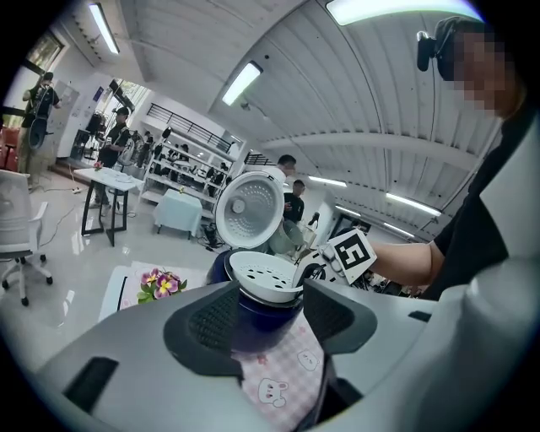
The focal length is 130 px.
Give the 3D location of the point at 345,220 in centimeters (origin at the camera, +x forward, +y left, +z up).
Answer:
(444.6, -291.4, -7.3)

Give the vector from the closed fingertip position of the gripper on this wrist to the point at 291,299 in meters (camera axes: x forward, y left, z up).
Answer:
(0.145, -0.042, -0.125)

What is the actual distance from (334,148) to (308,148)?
2.302 feet

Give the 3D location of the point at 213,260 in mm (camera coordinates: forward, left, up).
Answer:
(1881, 881, -659)

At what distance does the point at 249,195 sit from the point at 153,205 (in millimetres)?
3235

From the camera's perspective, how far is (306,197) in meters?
4.62

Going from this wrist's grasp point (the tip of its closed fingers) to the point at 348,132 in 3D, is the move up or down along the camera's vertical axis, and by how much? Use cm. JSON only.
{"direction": "up", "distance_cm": 156.6}

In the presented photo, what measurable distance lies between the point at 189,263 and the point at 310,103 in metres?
2.99

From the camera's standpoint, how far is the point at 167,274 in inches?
9.96

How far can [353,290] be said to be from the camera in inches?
2.42

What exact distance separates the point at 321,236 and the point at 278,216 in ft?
14.71

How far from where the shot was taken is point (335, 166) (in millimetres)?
3057

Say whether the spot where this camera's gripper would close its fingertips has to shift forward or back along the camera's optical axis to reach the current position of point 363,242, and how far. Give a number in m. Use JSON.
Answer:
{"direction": "forward", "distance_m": 0.093}

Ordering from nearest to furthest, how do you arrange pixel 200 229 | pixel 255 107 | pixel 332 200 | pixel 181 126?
pixel 255 107, pixel 200 229, pixel 181 126, pixel 332 200

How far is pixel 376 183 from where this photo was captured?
262.7cm

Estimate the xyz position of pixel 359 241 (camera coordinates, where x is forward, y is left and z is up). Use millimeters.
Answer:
(208, -168, -43)

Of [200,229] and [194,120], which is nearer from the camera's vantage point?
[200,229]

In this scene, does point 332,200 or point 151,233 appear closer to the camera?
point 151,233

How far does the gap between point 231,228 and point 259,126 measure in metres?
3.44

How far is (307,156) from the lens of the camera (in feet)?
10.53

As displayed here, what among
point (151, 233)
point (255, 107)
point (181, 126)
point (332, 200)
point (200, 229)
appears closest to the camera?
point (151, 233)

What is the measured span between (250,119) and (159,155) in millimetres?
2328

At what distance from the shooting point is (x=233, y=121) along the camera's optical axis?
9.861ft

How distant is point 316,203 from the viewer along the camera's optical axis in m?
4.45

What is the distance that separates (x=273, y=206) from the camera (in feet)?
1.61

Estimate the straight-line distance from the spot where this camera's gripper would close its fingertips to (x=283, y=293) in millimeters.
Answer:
162
